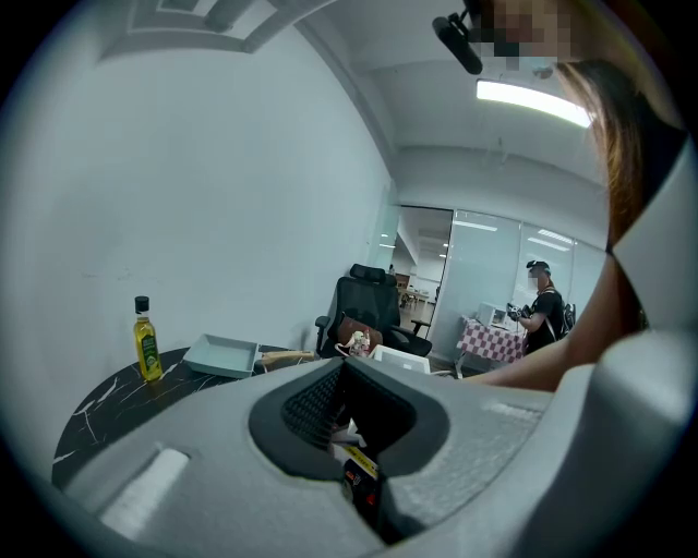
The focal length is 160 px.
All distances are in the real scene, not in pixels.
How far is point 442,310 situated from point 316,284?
2.10 meters

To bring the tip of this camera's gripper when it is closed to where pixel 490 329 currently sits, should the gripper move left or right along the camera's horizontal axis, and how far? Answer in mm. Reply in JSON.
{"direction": "right", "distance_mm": 1681}

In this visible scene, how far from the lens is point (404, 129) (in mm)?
2166

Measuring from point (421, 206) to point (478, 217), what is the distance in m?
0.95

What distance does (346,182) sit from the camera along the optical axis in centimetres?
129.1

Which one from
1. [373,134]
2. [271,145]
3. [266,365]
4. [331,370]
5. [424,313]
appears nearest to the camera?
[331,370]

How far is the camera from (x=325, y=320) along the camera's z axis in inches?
44.95

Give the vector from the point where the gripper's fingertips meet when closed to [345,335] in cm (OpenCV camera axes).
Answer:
(-1.3, 42.9, 119.3)

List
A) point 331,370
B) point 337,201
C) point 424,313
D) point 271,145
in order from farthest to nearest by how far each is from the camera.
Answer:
point 424,313 → point 337,201 → point 271,145 → point 331,370

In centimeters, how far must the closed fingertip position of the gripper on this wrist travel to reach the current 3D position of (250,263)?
80.2

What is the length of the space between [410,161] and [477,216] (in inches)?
60.24

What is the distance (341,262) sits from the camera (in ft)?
5.00

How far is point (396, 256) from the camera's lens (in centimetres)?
396.0

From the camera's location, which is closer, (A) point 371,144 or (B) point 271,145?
(B) point 271,145

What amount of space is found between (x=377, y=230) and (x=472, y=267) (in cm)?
159.4

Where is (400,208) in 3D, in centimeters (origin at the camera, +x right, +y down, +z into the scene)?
(100.2, -123.7, 279.8)

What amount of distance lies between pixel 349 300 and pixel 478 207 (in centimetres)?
252.6

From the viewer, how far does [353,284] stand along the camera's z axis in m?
1.56

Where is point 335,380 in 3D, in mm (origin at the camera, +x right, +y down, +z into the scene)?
(-6, 63, 89)

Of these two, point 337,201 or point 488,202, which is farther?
point 488,202

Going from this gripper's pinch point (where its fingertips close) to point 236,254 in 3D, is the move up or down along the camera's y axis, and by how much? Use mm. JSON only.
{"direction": "up", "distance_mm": 154}

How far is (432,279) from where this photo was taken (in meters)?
3.38

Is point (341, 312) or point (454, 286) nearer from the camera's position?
point (341, 312)

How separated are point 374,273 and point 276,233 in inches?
41.85

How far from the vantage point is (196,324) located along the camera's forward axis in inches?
21.65

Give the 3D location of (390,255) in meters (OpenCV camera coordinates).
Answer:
(0.775, -0.359, 2.759)

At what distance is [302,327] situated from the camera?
121.6 centimetres
